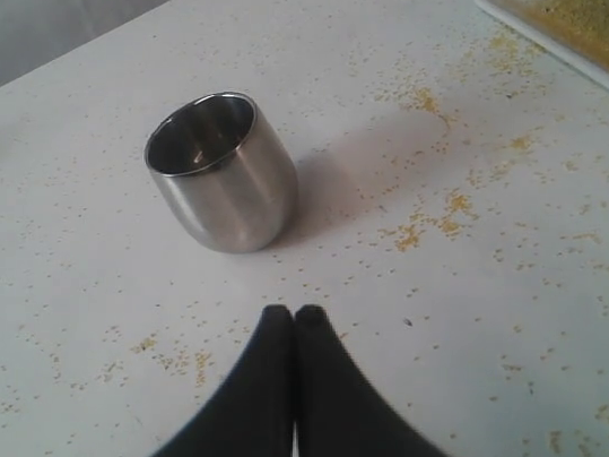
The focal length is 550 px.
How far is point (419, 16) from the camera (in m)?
0.45
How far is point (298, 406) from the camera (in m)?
0.09
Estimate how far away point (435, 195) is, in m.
0.31
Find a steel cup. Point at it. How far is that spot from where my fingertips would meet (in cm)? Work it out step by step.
Where the fingertips would meet: at (293, 346), depth ~ 12.0 cm
Steel cup: at (222, 173), depth ~ 27.9 cm
Forward = object depth - fingertip depth = 27.9 - 12.0 = 15.9 cm
Right of the fingertips ~ -3.3 cm
Down from the fingertips ~ -4.4 cm
Straight-line distance = sqrt(forward**2 + right**2 + down**2) = sqrt(15.9**2 + (-3.3)**2 + (-4.4)**2) = 16.8 cm
